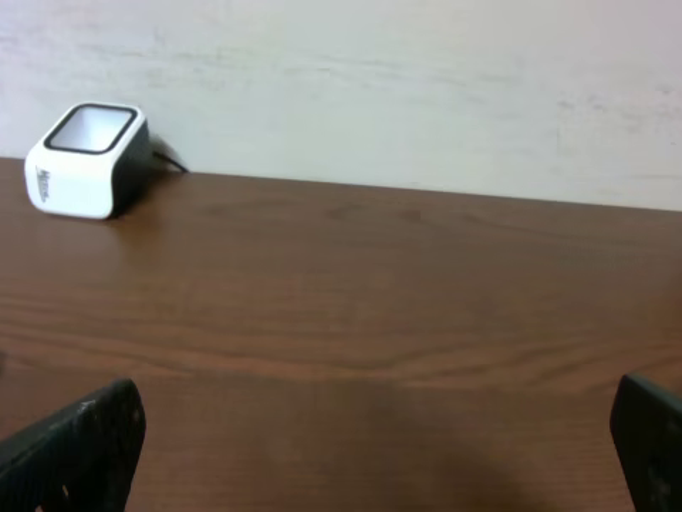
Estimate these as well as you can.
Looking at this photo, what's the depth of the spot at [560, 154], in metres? 0.558 m, roughly.
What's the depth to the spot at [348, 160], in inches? 22.7 in.
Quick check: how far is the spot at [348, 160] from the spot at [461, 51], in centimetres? They're about 18.0 cm apart.
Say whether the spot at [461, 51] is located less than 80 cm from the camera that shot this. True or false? True
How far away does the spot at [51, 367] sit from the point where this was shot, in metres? Depth: 0.311 m.
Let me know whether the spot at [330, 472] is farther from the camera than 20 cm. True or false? True
